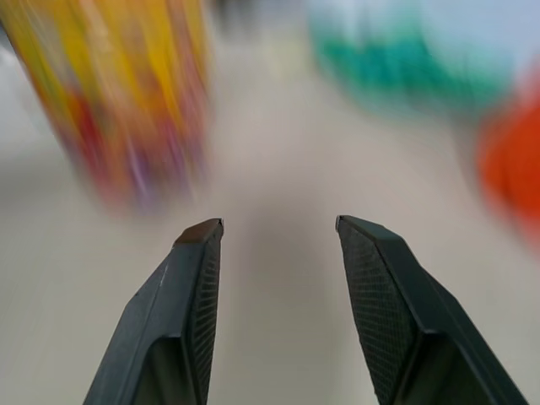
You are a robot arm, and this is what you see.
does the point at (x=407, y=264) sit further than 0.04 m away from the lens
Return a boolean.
true
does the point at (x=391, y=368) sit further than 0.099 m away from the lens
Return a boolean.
false
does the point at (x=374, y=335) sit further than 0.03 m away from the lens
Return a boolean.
true
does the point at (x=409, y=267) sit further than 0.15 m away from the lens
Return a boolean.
false
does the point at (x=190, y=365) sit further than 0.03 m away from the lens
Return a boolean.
true
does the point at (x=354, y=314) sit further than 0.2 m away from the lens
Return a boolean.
false
